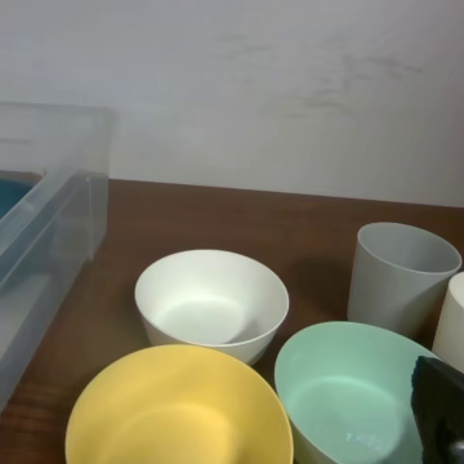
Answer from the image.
move needed by the fingertips to reach the yellow bowl at pixel (177,406), gripper frame
left 11 millimetres / down 152 millimetres / forward 133 millimetres

Give me the side offset to the white bowl at pixel (212,295), measured from the fingertips.
right 16 millimetres

Give me the range from the camera to the white bowl at pixel (212,295).
about 380 millimetres

